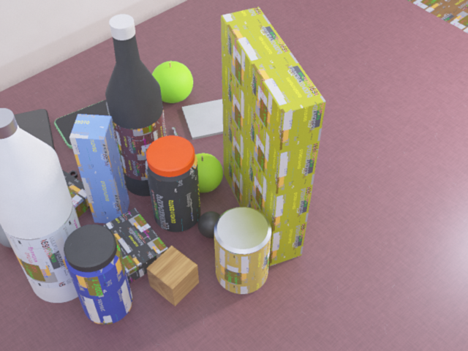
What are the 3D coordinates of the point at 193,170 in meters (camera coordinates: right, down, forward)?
(-0.055, -0.006, 0.831)

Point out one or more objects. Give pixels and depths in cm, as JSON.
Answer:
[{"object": "jar", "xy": [173, 183], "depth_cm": 82.2}, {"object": "ball", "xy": [208, 224], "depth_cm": 88.1}]

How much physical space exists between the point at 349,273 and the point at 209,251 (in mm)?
205

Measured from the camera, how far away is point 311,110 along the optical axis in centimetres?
65.9

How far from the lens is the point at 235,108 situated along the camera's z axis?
81.6 centimetres

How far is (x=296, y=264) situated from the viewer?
0.88m

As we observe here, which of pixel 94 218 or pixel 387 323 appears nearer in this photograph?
pixel 387 323

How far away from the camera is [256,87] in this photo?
27.76 inches

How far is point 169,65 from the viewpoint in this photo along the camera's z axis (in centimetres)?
105.9

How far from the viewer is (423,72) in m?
1.15

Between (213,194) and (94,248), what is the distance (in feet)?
0.92

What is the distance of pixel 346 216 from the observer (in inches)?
36.81

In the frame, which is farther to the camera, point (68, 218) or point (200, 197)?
point (200, 197)

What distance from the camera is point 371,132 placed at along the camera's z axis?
1.05m

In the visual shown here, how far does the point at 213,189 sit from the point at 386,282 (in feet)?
0.96

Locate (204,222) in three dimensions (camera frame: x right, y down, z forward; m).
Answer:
(-0.043, 0.068, 0.883)

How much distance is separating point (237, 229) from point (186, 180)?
0.10 metres

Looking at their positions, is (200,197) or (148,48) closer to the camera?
(200,197)
